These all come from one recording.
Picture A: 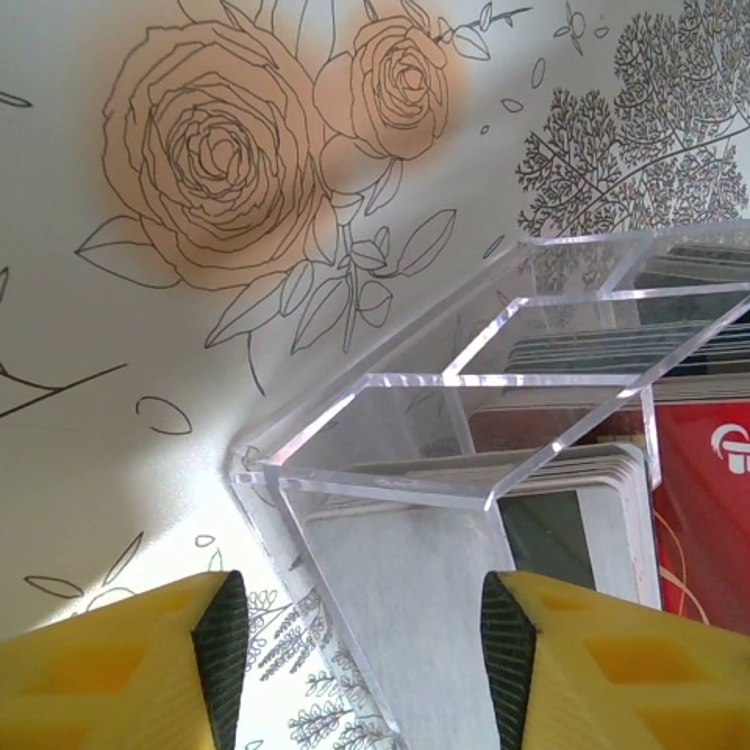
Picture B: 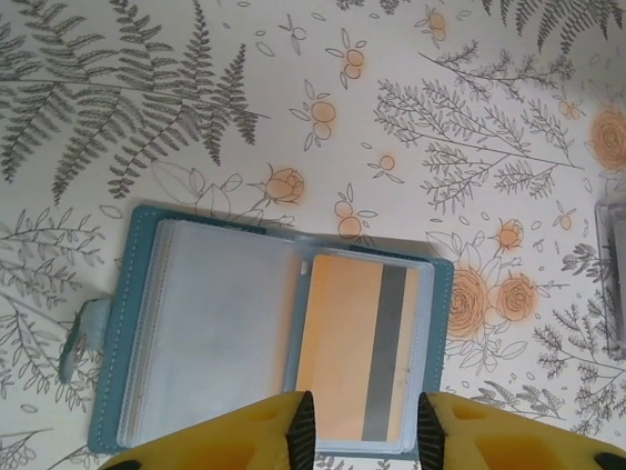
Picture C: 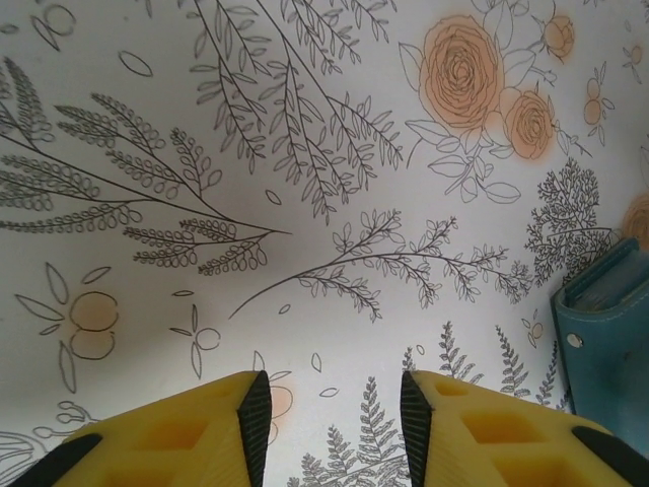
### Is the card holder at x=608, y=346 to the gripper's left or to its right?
Right.

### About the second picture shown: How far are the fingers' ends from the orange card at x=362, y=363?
116 mm.

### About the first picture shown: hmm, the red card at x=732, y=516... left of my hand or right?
Right.

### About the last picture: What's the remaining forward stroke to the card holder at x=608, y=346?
61 mm.

